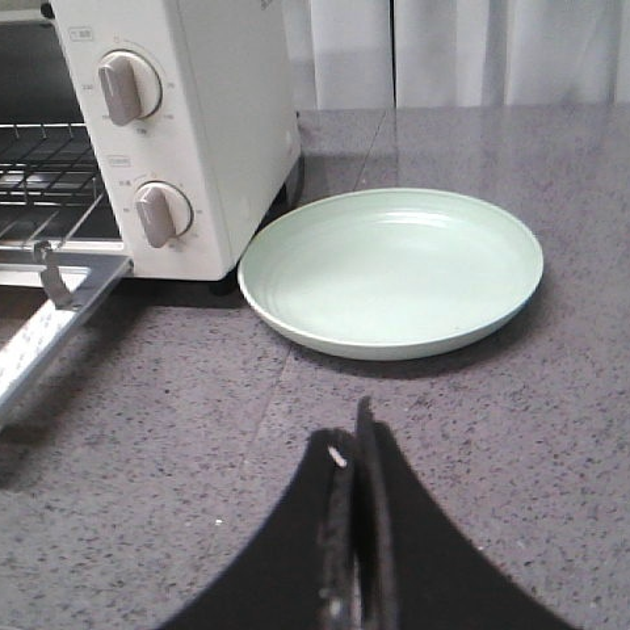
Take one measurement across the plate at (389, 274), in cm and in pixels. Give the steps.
Physical size ≈ 18.7 cm
Edges: (239, 274), (541, 274)
Size in the image = 541 - 239 = 302 px
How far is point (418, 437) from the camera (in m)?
0.326
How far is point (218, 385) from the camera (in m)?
0.370
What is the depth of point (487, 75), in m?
0.704
